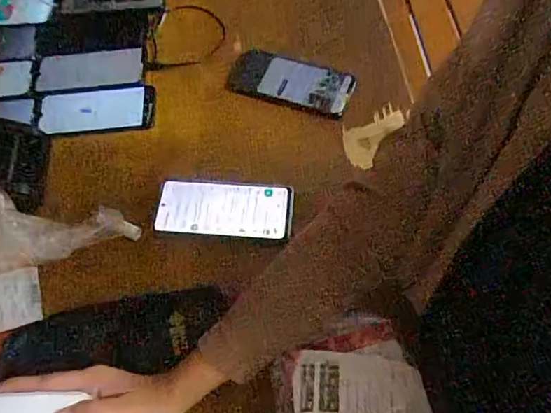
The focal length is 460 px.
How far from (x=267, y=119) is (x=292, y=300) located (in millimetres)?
290

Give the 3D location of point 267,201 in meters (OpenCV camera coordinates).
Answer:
(-0.010, -0.006, 0.572)

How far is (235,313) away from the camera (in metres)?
0.47

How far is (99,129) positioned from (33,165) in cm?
10.0

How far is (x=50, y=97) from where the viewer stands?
661mm

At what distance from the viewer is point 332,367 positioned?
40.2 centimetres

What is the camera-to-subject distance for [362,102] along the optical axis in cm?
63.7

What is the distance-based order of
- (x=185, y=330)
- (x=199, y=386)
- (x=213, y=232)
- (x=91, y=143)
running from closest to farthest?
(x=199, y=386) → (x=185, y=330) → (x=213, y=232) → (x=91, y=143)

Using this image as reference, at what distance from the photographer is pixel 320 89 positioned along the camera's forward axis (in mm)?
655

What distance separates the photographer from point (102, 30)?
0.76 m

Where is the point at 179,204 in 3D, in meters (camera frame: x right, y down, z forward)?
(-0.119, -0.003, 0.575)

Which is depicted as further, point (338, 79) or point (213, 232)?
point (338, 79)

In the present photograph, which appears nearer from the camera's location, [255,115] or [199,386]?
[199,386]

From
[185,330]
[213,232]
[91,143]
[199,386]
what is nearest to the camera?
[199,386]

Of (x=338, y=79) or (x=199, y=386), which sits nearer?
(x=199, y=386)

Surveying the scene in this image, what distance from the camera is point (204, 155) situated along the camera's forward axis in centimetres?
64.0

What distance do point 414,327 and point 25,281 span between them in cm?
38.4

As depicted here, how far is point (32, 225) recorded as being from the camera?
477 mm

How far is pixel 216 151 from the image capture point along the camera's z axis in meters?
0.64

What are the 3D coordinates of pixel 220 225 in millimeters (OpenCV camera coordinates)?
(-67, 24, 565)

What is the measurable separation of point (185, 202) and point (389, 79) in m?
0.32

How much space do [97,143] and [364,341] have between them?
1.459 feet

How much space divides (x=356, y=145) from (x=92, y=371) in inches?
16.17
